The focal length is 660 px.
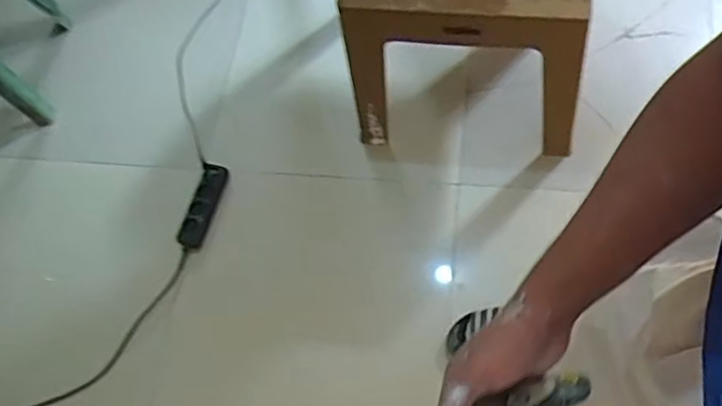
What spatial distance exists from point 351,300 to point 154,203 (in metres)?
0.48

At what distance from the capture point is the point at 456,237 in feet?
4.82

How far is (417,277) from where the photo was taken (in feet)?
4.97

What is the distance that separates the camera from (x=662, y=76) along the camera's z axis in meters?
1.62

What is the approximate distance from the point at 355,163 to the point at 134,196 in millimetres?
484

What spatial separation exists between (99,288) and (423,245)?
2.322 ft

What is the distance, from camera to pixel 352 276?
4.987ft

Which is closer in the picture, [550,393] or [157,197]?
[550,393]

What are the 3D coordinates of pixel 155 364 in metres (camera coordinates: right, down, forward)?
(-0.426, 0.343, 1.458)

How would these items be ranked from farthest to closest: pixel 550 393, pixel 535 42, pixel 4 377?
pixel 4 377, pixel 535 42, pixel 550 393

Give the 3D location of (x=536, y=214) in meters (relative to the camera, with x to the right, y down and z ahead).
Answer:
(0.397, 0.025, 1.451)

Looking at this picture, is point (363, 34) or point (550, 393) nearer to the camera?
point (550, 393)

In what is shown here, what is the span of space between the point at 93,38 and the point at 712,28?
63.45 inches

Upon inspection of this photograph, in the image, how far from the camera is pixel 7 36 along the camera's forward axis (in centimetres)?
176.1

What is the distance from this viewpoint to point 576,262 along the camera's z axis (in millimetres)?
449

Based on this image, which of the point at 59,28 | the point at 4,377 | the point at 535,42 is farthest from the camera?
the point at 59,28

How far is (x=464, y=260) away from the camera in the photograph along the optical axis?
1471 mm

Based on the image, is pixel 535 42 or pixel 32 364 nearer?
pixel 535 42

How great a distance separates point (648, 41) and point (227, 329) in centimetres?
125.5

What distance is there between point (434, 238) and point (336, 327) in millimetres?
301

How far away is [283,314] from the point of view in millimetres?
1505

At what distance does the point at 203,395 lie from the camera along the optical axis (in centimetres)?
143.2

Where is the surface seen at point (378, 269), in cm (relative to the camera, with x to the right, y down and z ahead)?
(4.3, 15.3, 151.6)
